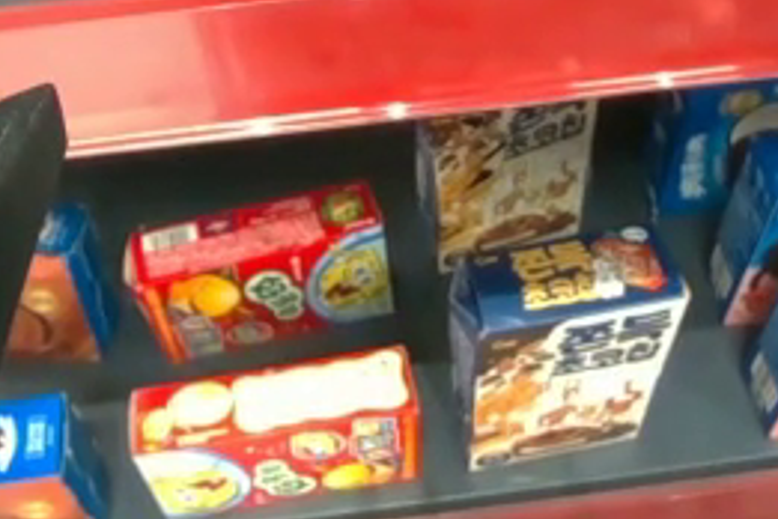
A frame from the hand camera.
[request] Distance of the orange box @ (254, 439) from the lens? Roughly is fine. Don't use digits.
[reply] Fifty-three centimetres.
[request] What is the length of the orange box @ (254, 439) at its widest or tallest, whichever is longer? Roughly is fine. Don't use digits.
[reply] Fifteen centimetres.
